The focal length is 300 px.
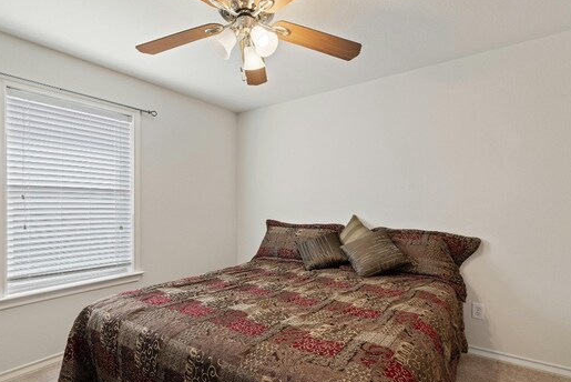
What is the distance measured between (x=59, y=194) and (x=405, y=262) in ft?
9.11

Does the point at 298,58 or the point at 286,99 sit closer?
the point at 298,58

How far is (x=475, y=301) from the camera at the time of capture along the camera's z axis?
2329mm

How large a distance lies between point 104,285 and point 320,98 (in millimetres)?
2767

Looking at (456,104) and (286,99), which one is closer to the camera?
(456,104)

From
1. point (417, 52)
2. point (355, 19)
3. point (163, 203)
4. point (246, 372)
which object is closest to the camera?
point (246, 372)

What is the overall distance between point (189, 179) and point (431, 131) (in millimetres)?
2514

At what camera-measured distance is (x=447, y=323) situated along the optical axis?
1583 mm

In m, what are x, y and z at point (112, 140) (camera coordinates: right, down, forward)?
(-1.57, -0.45, 2.83)

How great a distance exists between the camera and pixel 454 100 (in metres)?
2.52

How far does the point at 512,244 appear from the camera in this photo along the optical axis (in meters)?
2.21

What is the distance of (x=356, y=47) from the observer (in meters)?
1.64

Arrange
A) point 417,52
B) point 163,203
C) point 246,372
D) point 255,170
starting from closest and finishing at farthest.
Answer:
1. point 246,372
2. point 417,52
3. point 163,203
4. point 255,170

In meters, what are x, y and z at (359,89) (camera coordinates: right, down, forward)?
(0.74, -1.00, 3.03)

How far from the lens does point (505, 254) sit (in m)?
2.24

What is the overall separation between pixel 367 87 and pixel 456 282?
193 centimetres

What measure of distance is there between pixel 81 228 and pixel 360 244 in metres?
2.35

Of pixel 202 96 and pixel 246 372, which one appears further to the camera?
pixel 202 96

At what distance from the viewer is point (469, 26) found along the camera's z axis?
2.07m

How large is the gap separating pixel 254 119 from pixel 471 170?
2.51m

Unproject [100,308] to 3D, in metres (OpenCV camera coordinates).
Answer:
(-1.01, 0.64, 1.65)

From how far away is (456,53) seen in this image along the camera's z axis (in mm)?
2438

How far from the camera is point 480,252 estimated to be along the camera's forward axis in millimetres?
2334
